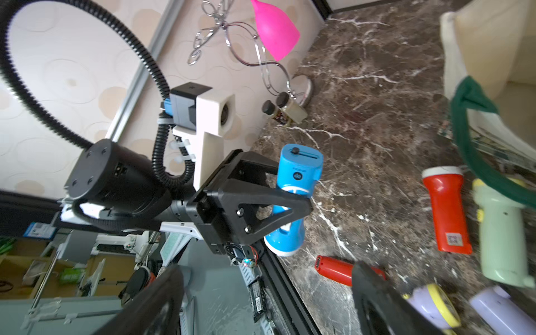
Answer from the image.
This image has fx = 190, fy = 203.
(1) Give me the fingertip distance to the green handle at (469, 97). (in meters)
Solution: 0.200 meters.
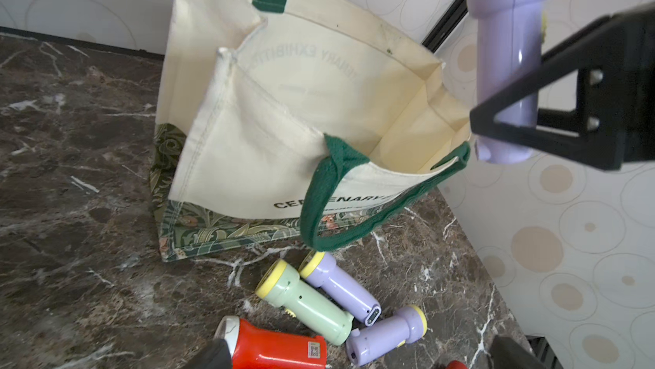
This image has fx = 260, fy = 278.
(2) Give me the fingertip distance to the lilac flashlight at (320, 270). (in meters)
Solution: 0.241 meters.
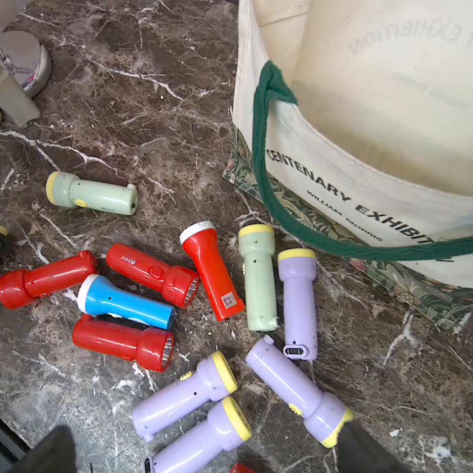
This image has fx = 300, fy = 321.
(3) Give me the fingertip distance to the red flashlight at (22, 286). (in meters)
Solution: 0.373 meters.
